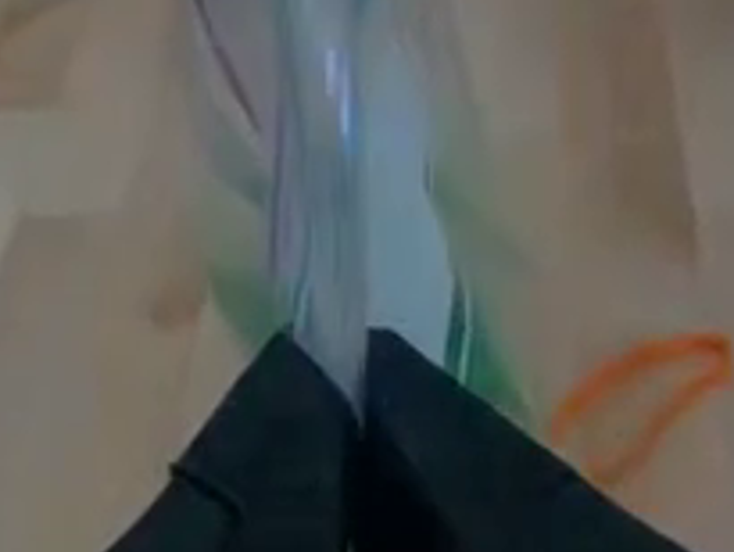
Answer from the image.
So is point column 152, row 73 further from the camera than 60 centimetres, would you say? no
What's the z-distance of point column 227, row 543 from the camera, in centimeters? 6.6 centimetres
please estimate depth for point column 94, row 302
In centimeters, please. 42.6 centimetres
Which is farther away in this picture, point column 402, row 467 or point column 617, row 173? point column 617, row 173
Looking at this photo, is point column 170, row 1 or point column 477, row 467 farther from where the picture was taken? point column 170, row 1
